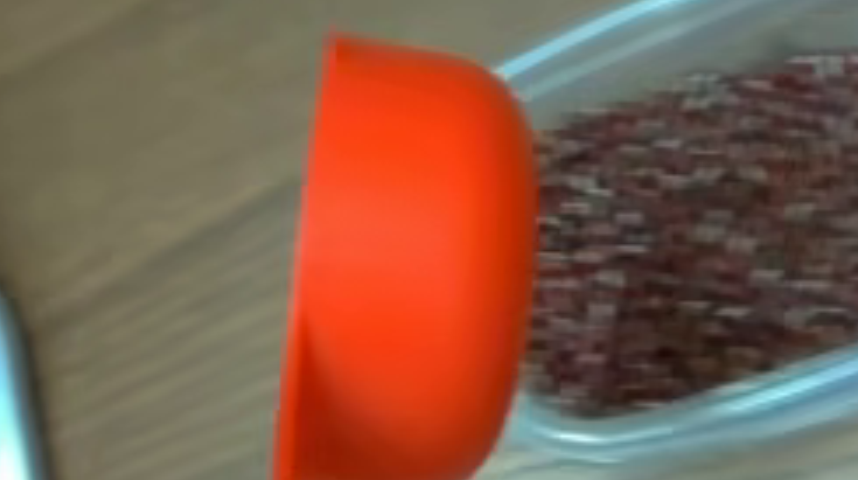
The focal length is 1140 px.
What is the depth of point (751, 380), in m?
0.288
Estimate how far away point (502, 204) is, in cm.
13.0
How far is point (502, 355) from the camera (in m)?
0.128
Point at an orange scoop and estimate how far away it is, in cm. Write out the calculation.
Position in the image: (418, 232)
Opposite edges: (292, 325), (521, 352)
Size in the image = √((521 − 292)² + (352 − 325)²) = 231 px
Actual size ≈ 2.6 cm
Distance from the camera = focal length × actual size ÷ size in the image = 1140 × 2.6 ÷ 231 = 12.8 cm
